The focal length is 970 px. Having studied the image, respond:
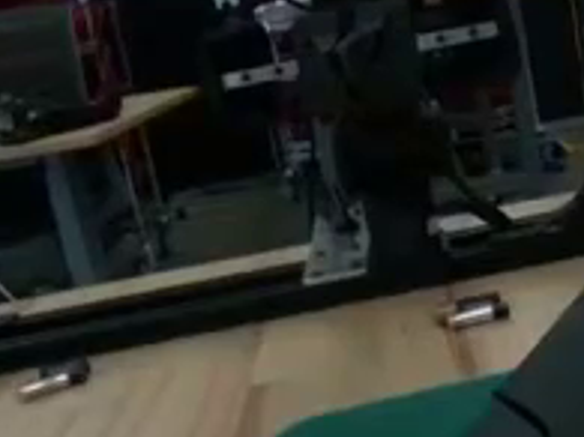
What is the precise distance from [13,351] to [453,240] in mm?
341

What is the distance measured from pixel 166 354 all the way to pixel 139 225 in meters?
2.826

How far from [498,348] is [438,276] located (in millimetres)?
145

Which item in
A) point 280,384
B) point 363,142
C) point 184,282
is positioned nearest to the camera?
point 280,384

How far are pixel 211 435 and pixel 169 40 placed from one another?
3.373 meters

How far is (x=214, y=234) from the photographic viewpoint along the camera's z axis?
400.9 cm

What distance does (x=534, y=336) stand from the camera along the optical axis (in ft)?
2.056

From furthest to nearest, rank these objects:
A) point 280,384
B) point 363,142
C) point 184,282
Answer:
point 184,282, point 363,142, point 280,384

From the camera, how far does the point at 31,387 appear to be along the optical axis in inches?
29.41

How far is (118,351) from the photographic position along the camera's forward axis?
2.596 feet

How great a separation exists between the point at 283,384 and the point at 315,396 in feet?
0.114

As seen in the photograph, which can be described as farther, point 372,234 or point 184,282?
point 184,282

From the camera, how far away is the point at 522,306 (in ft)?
2.235

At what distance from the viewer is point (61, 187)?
9.714 feet

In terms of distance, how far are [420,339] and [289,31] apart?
229 mm

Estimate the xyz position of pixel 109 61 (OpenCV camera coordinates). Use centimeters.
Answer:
(-61.0, -55.6, 363.4)

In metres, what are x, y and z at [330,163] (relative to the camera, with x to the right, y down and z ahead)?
(0.032, -0.042, 0.754)

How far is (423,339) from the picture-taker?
2.194ft

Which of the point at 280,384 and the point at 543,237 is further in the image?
the point at 543,237

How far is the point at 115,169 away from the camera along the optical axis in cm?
323.6

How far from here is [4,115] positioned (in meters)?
2.882

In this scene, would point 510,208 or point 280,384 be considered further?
point 510,208

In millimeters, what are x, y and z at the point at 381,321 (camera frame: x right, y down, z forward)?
(67, 75, 718)
